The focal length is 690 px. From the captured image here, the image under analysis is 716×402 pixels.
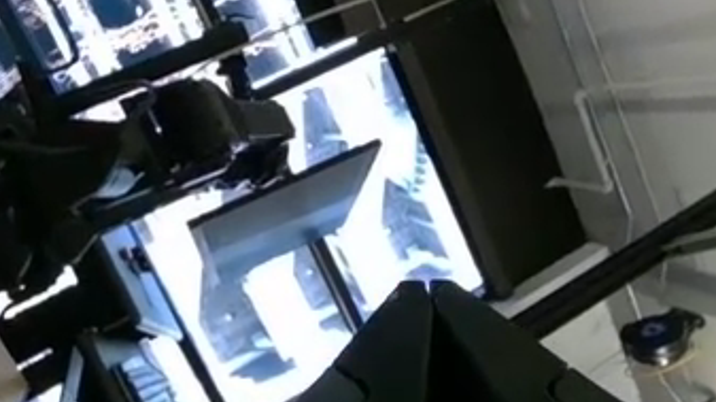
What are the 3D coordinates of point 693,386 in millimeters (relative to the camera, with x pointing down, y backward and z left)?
(1021, -3794, -1854)

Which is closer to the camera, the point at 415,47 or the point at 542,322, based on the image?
the point at 542,322

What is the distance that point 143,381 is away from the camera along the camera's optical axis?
120.7cm

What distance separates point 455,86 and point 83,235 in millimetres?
3230

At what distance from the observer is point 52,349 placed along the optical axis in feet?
3.58

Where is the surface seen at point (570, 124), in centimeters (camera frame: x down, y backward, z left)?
(-41.3, -369.7, -114.4)

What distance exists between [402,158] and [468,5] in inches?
34.94

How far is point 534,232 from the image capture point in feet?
12.84

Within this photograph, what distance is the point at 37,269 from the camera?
0.59 metres

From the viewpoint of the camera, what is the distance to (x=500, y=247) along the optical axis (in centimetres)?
385.7

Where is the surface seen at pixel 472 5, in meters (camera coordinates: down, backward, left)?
(-1.046, -3.662, -0.613)

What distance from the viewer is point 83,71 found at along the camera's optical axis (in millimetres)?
3331

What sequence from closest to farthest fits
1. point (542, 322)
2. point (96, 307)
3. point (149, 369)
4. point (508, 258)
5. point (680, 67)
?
point (542, 322), point (96, 307), point (149, 369), point (680, 67), point (508, 258)

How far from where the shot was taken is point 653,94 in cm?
312.5

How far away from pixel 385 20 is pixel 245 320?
1705mm

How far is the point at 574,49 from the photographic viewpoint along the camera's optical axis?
3.44 m

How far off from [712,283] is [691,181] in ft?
2.09

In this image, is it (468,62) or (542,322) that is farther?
(468,62)

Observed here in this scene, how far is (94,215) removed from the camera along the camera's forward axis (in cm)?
57.6

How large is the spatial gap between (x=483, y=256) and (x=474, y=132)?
0.69 metres

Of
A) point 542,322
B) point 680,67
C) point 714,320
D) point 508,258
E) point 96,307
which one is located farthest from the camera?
point 508,258

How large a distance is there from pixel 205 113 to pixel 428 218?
329.6 centimetres

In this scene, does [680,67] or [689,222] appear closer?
[689,222]
